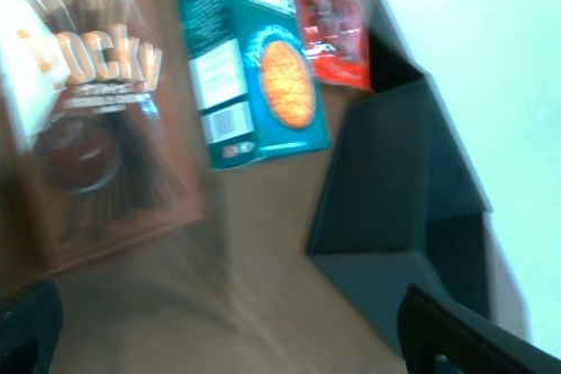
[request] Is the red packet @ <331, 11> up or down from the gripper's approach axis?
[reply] up
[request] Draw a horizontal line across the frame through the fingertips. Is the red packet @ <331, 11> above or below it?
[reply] above
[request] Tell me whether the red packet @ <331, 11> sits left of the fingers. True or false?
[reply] false
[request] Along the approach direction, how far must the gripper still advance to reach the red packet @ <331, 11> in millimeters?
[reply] about 273 mm
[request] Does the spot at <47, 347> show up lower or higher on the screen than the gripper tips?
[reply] lower
